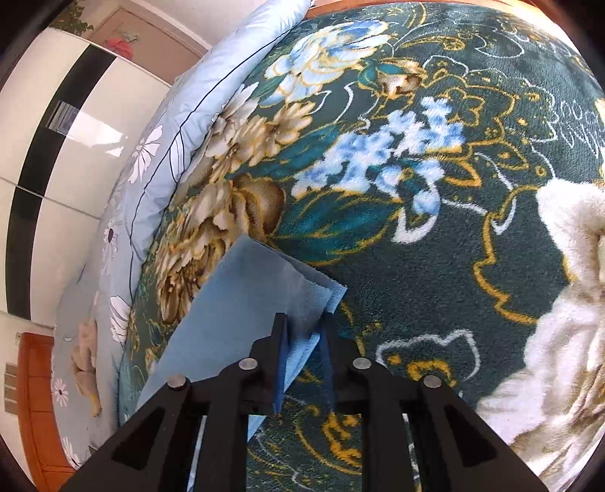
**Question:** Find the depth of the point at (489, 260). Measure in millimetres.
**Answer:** 84 millimetres

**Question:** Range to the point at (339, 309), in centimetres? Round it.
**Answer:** 13 centimetres

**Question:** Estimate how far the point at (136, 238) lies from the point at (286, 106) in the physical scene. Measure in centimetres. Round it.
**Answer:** 29 centimetres

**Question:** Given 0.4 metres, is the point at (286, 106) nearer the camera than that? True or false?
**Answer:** true

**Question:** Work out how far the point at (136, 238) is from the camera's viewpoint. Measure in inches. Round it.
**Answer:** 12 inches

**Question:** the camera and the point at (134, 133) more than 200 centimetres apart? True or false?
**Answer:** false

